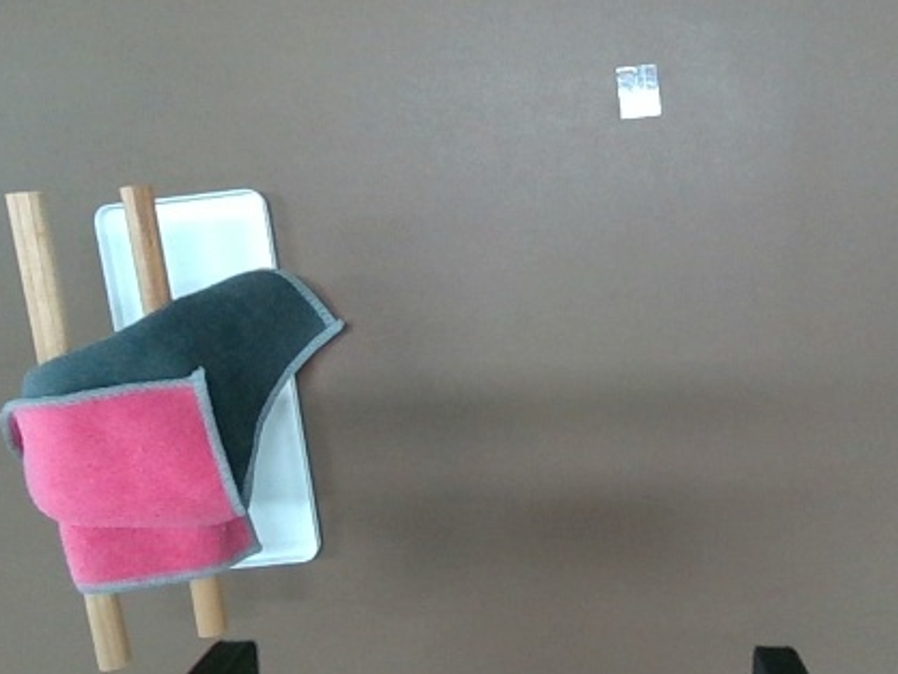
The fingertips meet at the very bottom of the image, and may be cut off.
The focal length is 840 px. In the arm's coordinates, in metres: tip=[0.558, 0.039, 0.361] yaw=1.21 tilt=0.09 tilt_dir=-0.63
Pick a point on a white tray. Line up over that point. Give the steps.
White tray: pixel (218, 233)
Spot straight below the gripper: (559, 344)
Offset right in the picture ≈ -0.208 m
Offset up in the picture ≈ 0.072 m
Picture right, in the arm's axes = (cos(yaw), sin(yaw)) = (cos(1.21), sin(1.21)) = (0.353, 0.936)
Picture up, in the arm's axes = (-sin(yaw), cos(yaw)) = (-0.936, 0.353)
Move = offset right × picture right + offset up × picture up = -0.208 × (0.353, 0.936) + 0.072 × (-0.936, 0.353) = (-0.141, -0.169) m
Target = tip + move = (0.558, 0.039) + (-0.141, -0.169) = (0.417, -0.130) m
Distance to move = √((-0.141)² + (-0.169)²) = 0.220 m
Lined up before the move (within 0.02 m)? 0.220 ≥ 0.02, so no
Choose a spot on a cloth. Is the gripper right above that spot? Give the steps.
Cloth: pixel (132, 431)
Spot straight below the gripper: (559, 344)
Offset right in the picture ≈ -0.202 m
Offset up in the picture ≈ -0.017 m
Picture right, in the arm's axes = (cos(yaw), sin(yaw)) = (cos(1.21), sin(1.21)) = (0.353, 0.936)
Picture up, in the arm's axes = (-sin(yaw), cos(yaw)) = (-0.936, 0.353)
Move = offset right × picture right + offset up × picture up = -0.202 × (0.353, 0.936) + (-0.017) × (-0.936, 0.353) = (-0.055, -0.195) m
Target = tip + move = (0.558, 0.039) + (-0.055, -0.195) = (0.503, -0.156) m
Distance to move = √((-0.055)² + (-0.195)²) = 0.203 m
Lined up (within 0.02 m)? 0.203 ≥ 0.02, so no
